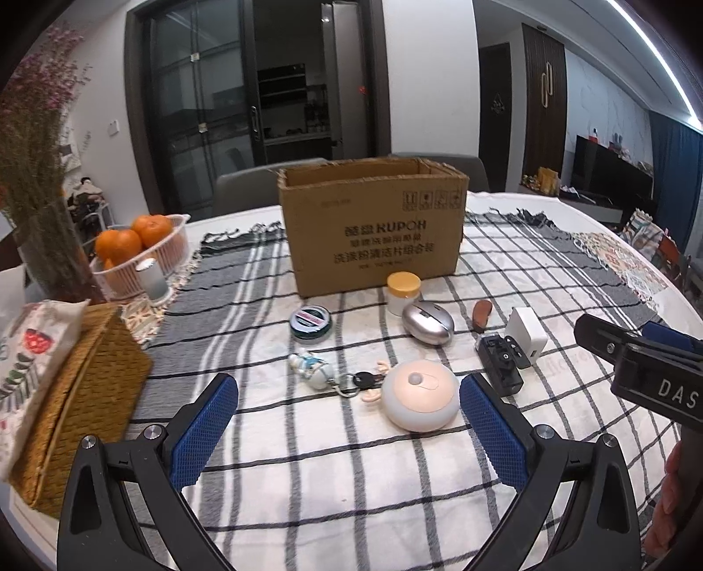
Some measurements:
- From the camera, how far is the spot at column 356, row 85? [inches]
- Depth: 50.6 inches.
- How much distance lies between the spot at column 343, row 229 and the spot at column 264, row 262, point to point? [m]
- It comes to 0.199 metres.
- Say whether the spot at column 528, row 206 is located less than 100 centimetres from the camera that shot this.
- Yes.
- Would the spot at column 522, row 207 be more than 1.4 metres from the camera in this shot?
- No.
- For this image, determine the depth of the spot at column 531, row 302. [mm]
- Roughly 324 millimetres.
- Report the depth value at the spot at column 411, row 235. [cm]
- The depth is 32.8 centimetres.
